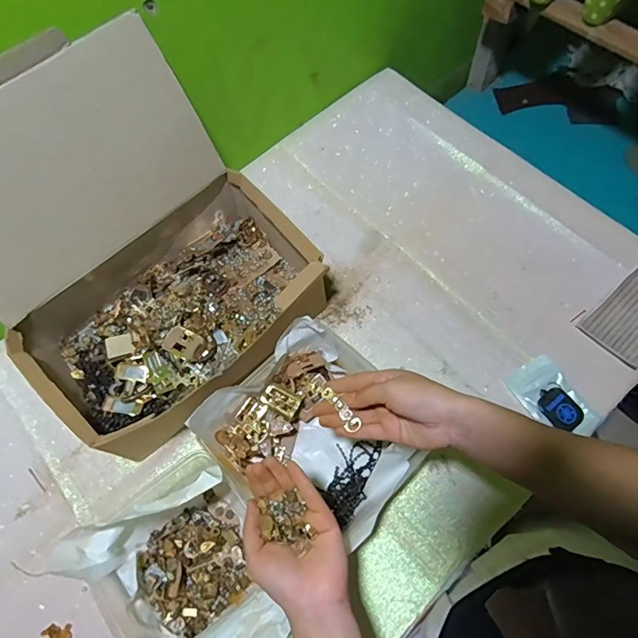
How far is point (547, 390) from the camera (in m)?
0.543
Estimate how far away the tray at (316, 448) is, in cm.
51.1
